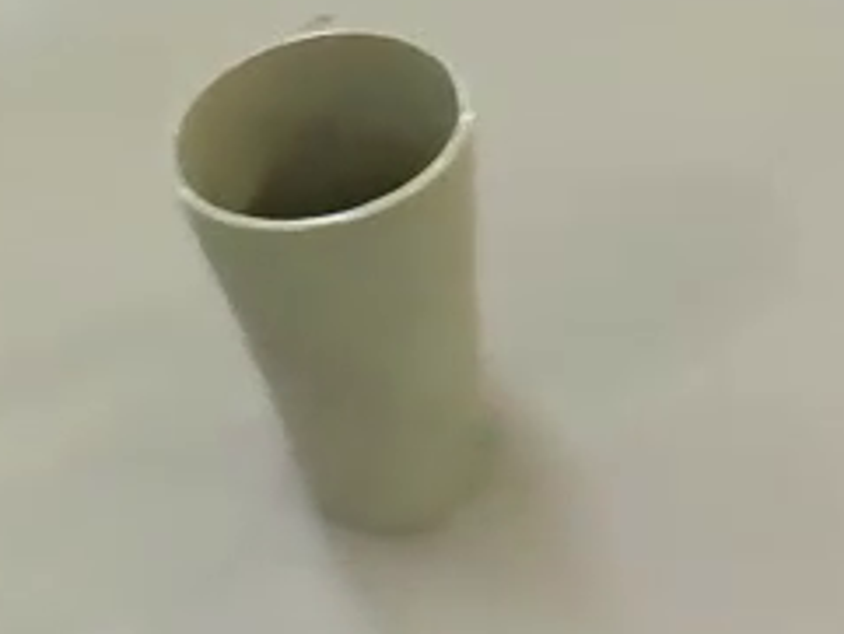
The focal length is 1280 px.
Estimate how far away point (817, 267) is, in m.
0.482
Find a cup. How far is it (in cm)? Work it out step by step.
Location: (327, 148)
Opposite edges: (221, 290), (473, 277)
Size in pixels = √((473 - 221)² + (290 - 277)²) = 252 px
True size ≈ 7.2 cm
Depth = focal length × true size / size in pixels = 1280 × 7.2 / 252 = 36.6 cm
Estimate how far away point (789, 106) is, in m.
0.547
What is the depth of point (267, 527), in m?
0.457
